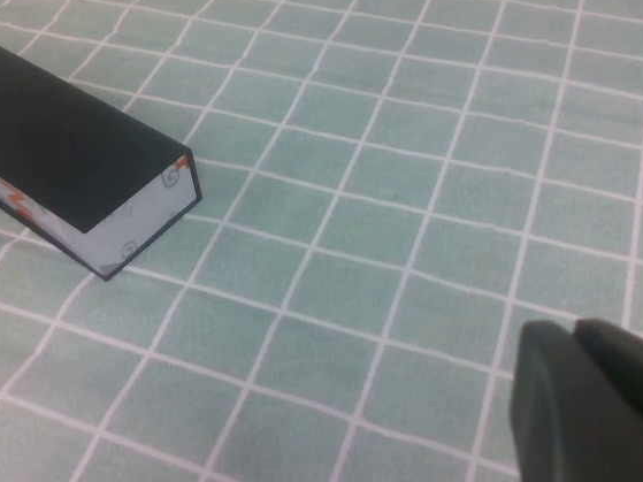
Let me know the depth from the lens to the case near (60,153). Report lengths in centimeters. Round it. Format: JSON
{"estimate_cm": 34}

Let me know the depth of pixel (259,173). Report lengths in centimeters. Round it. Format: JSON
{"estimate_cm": 39}

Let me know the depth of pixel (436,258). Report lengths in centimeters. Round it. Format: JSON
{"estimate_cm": 34}

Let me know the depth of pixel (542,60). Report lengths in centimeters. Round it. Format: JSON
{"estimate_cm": 44}

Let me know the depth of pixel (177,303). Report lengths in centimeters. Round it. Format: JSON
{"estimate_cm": 33}

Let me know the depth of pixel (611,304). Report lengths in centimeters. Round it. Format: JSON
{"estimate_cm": 32}

